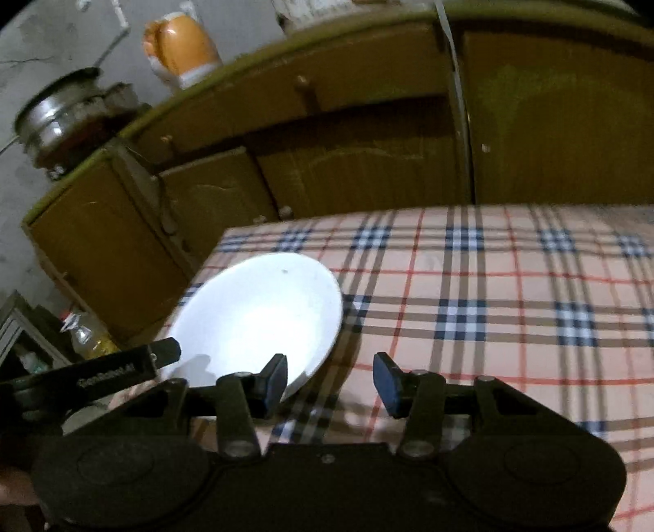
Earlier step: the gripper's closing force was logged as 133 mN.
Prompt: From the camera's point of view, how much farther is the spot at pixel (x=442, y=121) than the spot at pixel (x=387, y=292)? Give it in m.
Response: Around 0.090 m.

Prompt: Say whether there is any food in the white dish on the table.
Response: No, the white dish is empty.

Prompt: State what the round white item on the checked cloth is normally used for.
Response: Holding or serving food

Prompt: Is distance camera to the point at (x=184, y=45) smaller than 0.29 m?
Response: No.

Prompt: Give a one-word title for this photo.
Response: Kitchen

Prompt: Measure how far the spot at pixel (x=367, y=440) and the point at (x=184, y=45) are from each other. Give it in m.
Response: Around 0.784 m.

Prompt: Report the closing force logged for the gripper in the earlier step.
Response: 133 mN

